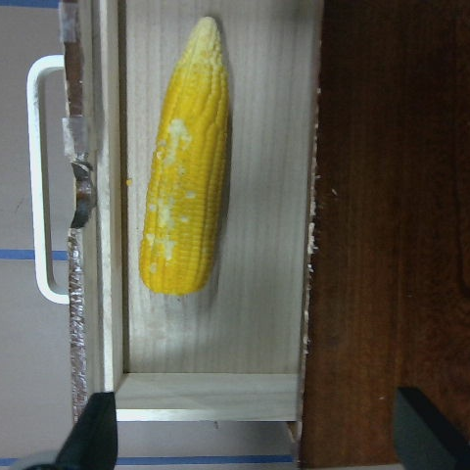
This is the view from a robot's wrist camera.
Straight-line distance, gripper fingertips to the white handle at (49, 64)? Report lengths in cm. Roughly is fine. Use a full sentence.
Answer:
Right now, the white handle at (49, 64) is 24 centimeters from the gripper tips.
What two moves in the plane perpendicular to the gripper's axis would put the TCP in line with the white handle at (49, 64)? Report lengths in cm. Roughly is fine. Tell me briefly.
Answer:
It's 12 centimeters left and 15 centimeters up.
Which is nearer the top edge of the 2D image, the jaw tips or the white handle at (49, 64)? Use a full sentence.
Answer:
The white handle at (49, 64) is closer to the top edge than the jaw tips.
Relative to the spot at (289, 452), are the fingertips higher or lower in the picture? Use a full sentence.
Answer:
The fingertips are higher in the picture.
